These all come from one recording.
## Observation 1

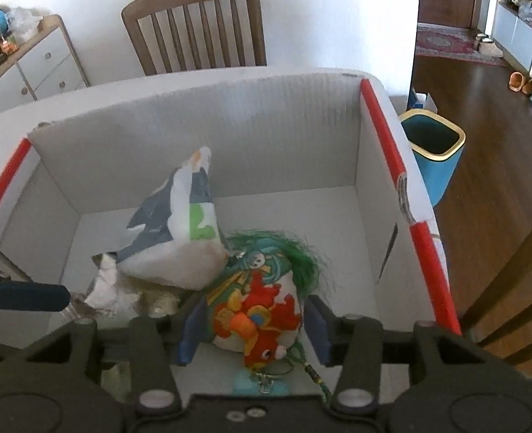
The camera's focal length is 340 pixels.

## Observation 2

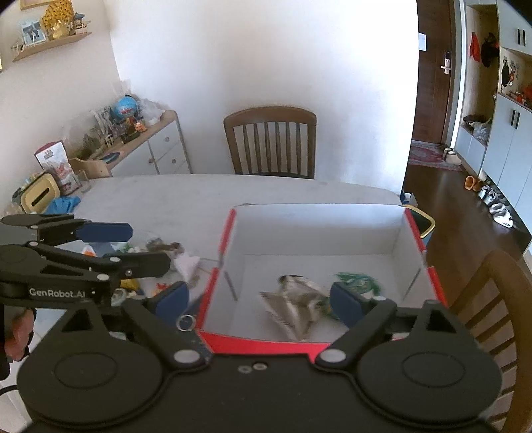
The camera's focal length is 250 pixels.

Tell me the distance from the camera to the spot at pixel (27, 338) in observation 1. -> About 0.207 metres.
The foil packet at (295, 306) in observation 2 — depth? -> About 0.320 metres.
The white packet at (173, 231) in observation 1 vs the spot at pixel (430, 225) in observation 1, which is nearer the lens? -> The spot at pixel (430, 225) in observation 1.
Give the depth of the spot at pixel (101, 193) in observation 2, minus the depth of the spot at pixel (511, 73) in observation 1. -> -1.051 metres.
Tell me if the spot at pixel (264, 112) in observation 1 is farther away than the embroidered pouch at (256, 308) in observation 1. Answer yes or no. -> Yes.
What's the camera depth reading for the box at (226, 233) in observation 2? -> About 0.348 metres.
